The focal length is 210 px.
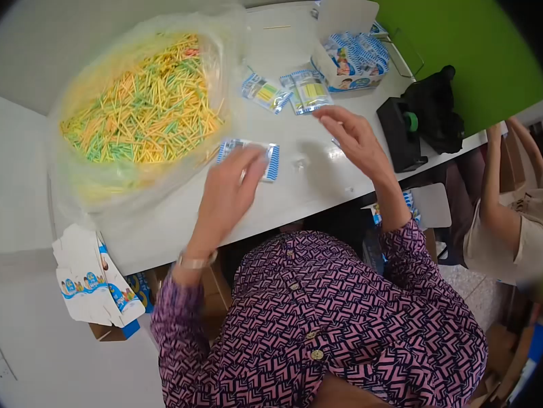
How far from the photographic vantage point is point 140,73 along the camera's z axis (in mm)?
304

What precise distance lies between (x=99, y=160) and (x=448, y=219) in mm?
934

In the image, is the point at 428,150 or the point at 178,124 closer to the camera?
the point at 178,124

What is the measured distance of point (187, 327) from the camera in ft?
0.83

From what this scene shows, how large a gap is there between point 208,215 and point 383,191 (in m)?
0.24

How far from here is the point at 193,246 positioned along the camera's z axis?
245 millimetres

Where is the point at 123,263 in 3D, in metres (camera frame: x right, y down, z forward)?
(-0.339, 0.136, 0.378)

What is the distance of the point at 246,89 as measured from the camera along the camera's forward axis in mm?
398

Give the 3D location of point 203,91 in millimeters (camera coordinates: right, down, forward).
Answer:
(-133, -230, 362)

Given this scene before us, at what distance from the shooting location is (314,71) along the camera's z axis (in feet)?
1.29

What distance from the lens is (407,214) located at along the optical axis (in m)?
0.28

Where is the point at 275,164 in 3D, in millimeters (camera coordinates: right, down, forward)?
(7, -74, 386)

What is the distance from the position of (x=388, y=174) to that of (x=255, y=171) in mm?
183

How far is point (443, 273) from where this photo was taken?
38.54 inches

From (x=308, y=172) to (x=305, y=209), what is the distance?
74mm

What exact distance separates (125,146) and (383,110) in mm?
548

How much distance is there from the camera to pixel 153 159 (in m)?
0.35

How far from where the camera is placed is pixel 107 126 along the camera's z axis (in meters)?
0.31

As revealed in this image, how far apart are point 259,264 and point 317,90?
38.5 centimetres
